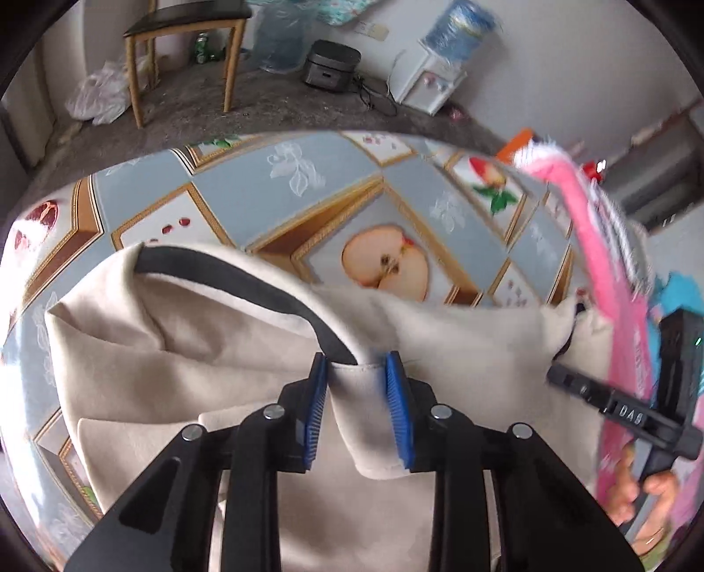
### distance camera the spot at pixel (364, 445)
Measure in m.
0.105 metres

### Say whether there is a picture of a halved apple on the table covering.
Yes, there is.

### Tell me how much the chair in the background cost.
The photo can't show what the chair cost.

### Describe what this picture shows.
A black gripper with blue pads is pinching a beige garment with a dark stripe on a table with a fruit-patterned covering, while a second gripper held by a hand is at the right and a chair and water dispenser stand in the background.

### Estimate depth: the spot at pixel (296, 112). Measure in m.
0.843 metres

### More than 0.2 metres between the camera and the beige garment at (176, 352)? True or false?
false

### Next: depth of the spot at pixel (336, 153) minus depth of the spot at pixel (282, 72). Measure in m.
-0.709 metres

